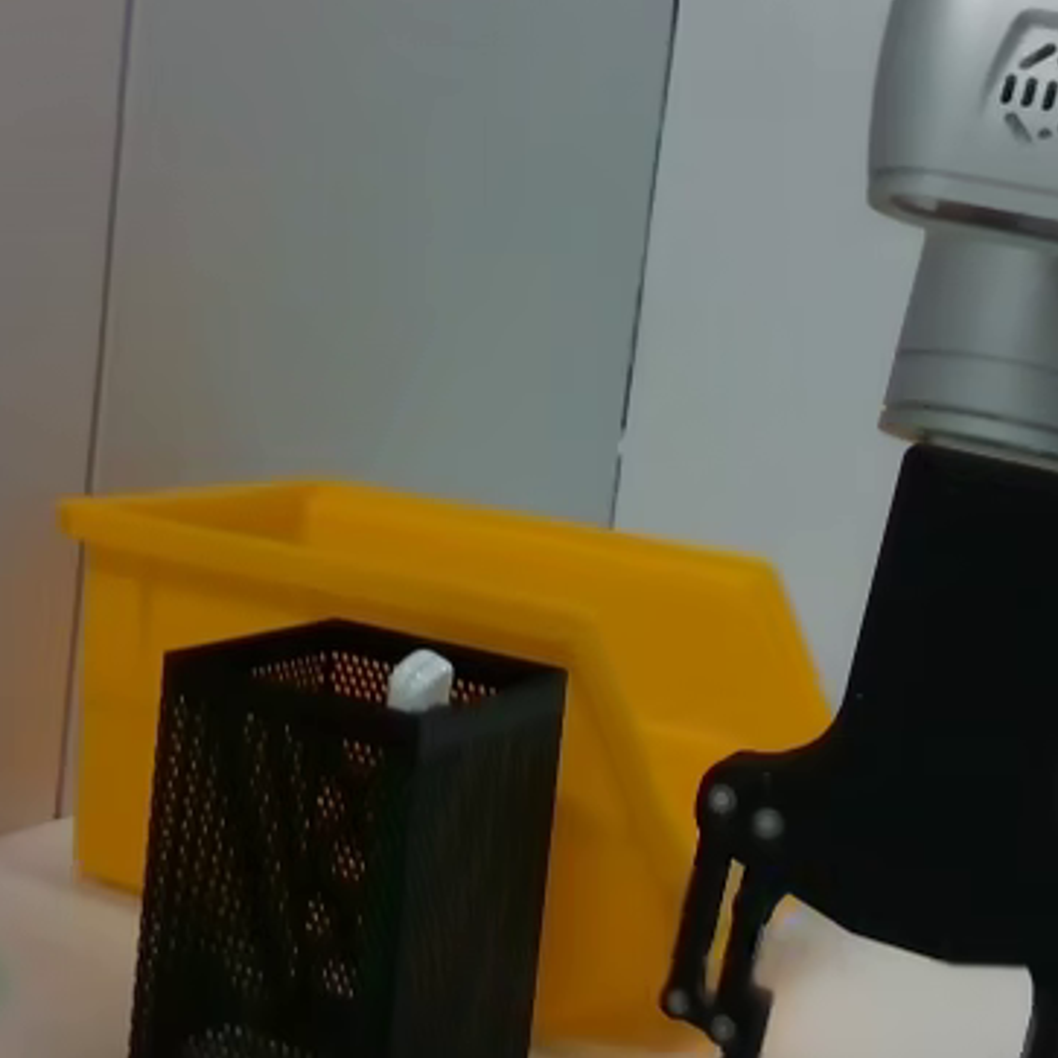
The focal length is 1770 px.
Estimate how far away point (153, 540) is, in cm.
52.6
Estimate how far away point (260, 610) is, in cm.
51.4
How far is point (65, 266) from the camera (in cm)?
58.5
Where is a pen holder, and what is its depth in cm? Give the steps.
Location: (342, 910)
Edges: (144, 869), (542, 909)
Apparent size = sqrt((542 - 144)^2 + (909 - 869)^2) = 400 px
Real size: about 9.6 cm
Distance = focal length * real size / apparent size = 1770 * 9.6 / 400 = 42.5 cm
